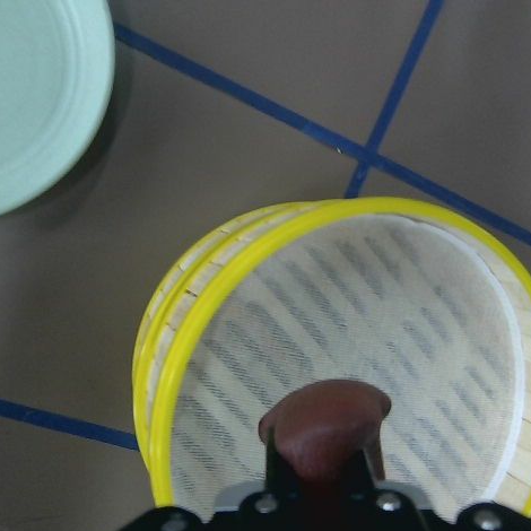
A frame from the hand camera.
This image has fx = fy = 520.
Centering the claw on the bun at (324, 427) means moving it 0.2 cm right and 1.9 cm up.
